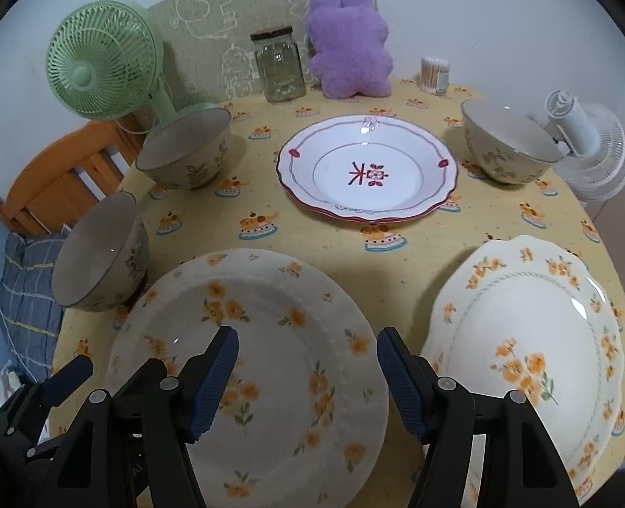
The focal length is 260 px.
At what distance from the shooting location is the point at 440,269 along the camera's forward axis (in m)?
0.193

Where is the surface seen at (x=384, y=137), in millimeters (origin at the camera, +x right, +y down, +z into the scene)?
(85, -137, 277)

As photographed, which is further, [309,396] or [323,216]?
[323,216]

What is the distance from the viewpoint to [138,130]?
0.465m

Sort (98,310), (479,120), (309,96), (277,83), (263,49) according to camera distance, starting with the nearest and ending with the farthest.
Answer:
1. (98,310)
2. (479,120)
3. (263,49)
4. (277,83)
5. (309,96)

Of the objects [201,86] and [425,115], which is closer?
[425,115]

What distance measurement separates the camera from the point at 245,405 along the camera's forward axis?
150 mm

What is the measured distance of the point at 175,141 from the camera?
28.7cm

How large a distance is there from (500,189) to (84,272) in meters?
0.466

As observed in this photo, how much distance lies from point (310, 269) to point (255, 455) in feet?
0.430

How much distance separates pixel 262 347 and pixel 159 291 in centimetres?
9.4

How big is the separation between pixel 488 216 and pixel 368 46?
1.037 feet

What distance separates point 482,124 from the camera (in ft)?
0.772

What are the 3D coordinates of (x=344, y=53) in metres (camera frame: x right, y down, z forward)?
(0.053, -0.317, 0.320)

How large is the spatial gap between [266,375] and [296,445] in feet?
0.170

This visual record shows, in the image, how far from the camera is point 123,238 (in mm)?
218

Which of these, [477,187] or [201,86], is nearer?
[477,187]

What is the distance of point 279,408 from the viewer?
0.146 metres

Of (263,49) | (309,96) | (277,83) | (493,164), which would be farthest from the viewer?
(309,96)

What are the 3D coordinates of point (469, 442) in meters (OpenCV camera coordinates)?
(0.041, 0.048, 0.045)

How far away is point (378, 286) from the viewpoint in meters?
0.194

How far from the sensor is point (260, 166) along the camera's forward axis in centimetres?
29.9

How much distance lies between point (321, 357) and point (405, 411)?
0.082 metres
